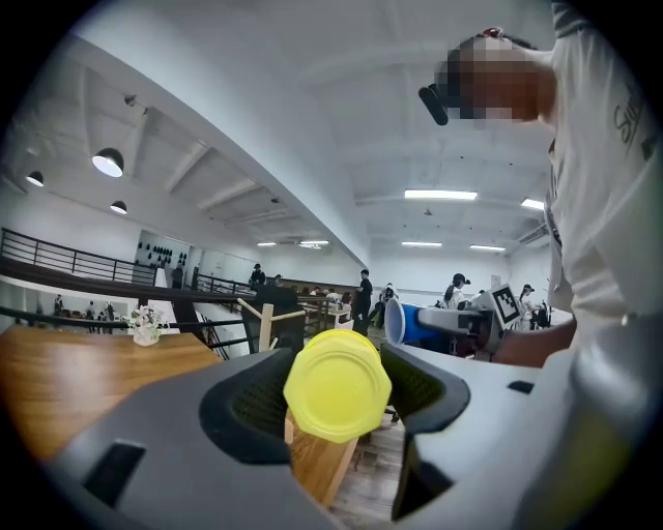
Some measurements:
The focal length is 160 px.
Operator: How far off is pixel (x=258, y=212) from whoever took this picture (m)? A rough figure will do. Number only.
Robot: 4.93
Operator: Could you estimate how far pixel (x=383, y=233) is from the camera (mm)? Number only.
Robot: 5403
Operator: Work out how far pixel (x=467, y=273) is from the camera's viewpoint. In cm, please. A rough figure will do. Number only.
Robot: 485
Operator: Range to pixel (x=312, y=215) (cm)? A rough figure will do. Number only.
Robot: 219
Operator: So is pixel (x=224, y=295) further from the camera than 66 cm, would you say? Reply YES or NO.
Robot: YES
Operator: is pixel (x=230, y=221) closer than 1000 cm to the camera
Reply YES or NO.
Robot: YES
